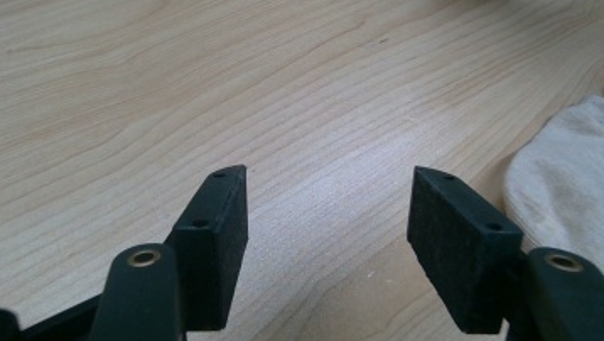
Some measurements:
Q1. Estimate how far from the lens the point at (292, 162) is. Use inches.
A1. About 6.7 inches.

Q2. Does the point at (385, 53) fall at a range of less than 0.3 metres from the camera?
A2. Yes.

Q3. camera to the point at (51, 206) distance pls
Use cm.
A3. About 15.3 centimetres.

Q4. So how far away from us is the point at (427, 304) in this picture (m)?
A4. About 0.136 metres.

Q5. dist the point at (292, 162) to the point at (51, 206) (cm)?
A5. About 10.6 centimetres.

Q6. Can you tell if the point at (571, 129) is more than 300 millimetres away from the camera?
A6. No.

